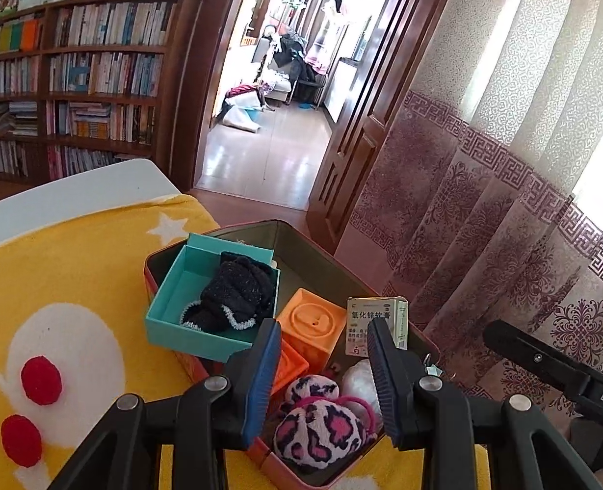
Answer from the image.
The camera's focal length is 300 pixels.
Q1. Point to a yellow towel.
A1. (x=90, y=256)

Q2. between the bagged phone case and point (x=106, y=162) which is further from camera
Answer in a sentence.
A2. The camera can't see the bagged phone case from here.

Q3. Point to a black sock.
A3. (x=235, y=296)

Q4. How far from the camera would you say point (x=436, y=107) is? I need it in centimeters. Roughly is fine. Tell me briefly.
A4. Roughly 66cm from the viewpoint.

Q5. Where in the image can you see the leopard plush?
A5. (x=316, y=428)

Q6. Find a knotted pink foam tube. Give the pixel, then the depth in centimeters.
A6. I can't see the knotted pink foam tube here.

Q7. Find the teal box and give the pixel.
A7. (x=173, y=325)

